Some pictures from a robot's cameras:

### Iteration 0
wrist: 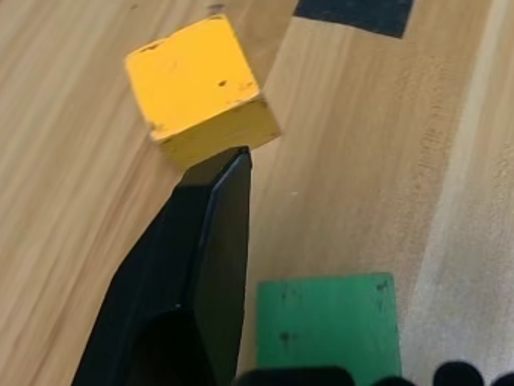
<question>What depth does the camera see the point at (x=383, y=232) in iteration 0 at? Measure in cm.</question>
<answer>Approximately 21.6 centimeters</answer>

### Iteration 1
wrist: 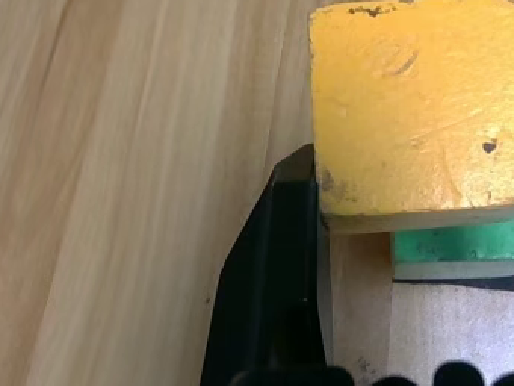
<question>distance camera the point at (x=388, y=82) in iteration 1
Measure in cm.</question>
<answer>Approximately 11.5 centimeters</answer>
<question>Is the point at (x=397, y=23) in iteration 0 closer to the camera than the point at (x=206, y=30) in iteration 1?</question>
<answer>Yes</answer>
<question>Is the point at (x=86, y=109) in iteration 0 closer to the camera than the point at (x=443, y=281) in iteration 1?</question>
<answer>No</answer>
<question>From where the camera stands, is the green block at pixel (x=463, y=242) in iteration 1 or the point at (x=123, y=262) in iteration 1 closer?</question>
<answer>The green block at pixel (x=463, y=242) in iteration 1</answer>
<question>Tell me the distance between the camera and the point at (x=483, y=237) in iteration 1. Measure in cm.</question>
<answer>Approximately 15.6 centimeters</answer>
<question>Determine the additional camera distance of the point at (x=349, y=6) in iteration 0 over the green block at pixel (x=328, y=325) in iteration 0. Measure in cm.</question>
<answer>Approximately 7.7 centimeters</answer>
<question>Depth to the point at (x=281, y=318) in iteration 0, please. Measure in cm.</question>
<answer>Approximately 17.4 centimeters</answer>
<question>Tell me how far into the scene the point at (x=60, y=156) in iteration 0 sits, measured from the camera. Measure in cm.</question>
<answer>Approximately 25.7 centimeters</answer>
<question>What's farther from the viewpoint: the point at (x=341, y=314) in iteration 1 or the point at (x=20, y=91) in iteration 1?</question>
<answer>The point at (x=20, y=91) in iteration 1</answer>
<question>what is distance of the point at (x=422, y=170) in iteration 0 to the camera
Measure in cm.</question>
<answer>Approximately 21.9 centimeters</answer>
